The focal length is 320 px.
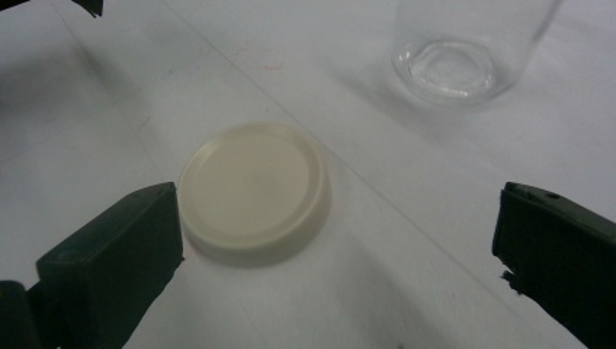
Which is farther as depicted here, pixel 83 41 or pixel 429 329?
pixel 83 41

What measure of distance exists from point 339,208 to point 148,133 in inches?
5.78

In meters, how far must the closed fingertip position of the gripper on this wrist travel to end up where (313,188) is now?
0.052

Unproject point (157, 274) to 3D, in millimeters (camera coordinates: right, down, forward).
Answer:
(-35, 23, 74)

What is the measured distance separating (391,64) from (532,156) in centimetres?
11.3

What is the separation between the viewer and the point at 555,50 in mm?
226

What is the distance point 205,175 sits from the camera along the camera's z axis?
0.175m

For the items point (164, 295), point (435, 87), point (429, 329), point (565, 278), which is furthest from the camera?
point (435, 87)

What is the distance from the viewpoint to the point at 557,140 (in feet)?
0.600

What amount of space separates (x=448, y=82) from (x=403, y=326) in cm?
16.4

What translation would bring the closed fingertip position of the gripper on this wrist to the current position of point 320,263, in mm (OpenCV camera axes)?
(-2, 38, 45)

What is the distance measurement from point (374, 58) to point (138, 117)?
0.182 metres

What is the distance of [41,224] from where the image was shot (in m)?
0.189

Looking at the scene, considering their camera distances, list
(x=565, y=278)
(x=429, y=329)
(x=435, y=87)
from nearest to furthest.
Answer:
1. (x=565, y=278)
2. (x=429, y=329)
3. (x=435, y=87)

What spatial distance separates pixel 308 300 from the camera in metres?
0.148

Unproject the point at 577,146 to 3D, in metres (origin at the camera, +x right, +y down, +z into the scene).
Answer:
(0.155, -0.016, 0.179)

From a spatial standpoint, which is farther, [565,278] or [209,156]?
[209,156]

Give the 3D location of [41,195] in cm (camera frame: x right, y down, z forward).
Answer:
(-17.2, 1.4, 20.2)

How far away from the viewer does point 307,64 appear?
0.246 meters

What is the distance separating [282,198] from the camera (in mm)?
162

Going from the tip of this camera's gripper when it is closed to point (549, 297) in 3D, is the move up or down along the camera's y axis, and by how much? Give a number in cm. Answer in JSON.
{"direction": "down", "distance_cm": 2.2}

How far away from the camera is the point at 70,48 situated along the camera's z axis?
0.296 meters

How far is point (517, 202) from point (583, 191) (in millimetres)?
124

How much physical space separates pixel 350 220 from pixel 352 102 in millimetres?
89

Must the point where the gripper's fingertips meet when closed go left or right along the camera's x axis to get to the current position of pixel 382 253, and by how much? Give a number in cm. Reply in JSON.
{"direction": "right", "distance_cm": 2.8}

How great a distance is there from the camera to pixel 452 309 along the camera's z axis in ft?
0.456

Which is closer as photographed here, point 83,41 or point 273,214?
point 273,214
